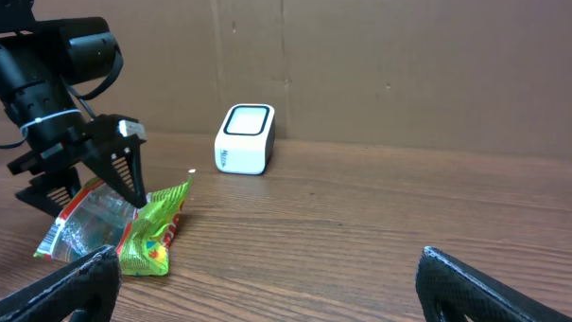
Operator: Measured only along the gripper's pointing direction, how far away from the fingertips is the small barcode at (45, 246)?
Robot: Close to 18.2 cm.
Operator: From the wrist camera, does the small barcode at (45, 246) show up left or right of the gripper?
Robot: I'm going with left.
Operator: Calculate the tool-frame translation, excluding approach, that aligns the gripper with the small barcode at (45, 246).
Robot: Go 24.1 cm to the left and 16.1 cm down.
